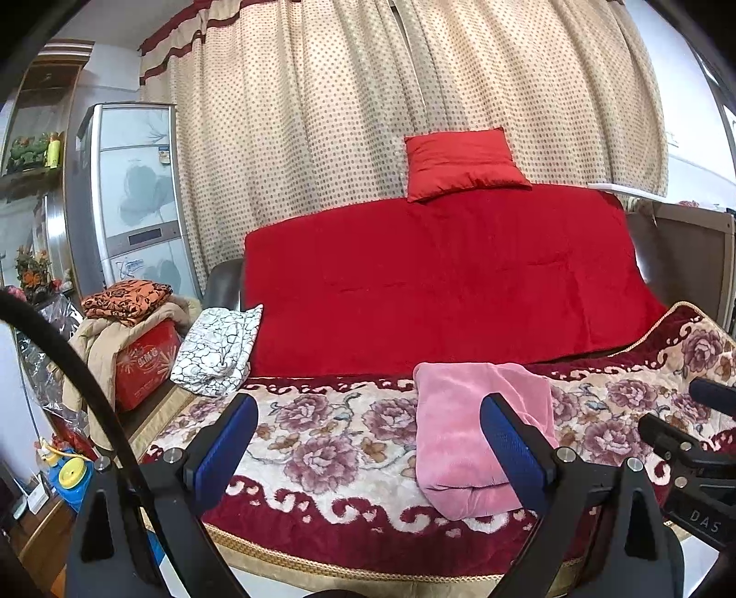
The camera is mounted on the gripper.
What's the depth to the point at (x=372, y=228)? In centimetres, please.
~84.0 centimetres
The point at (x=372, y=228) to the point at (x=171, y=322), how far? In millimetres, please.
~708 millimetres
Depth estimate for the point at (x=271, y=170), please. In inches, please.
~40.8 inches
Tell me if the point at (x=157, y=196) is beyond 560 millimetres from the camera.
Yes
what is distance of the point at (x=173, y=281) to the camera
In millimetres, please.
~1092 millimetres
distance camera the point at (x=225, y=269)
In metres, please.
~1.133 metres
